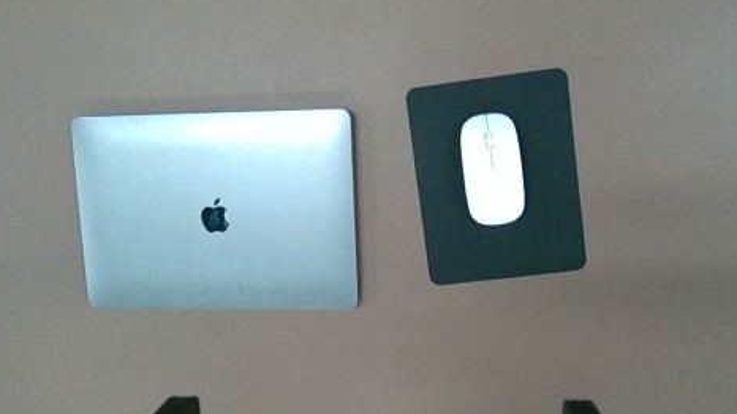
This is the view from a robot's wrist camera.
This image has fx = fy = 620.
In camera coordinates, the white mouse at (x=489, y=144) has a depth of 24.1 inches.
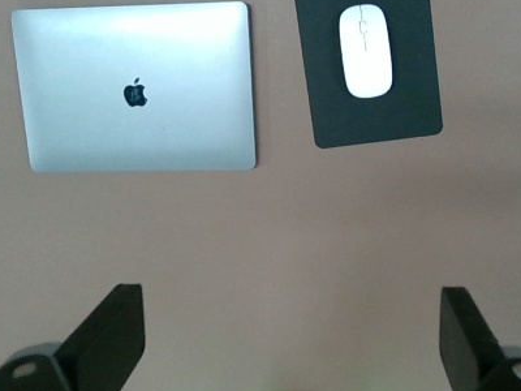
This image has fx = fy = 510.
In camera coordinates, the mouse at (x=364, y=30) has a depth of 23.9 inches.
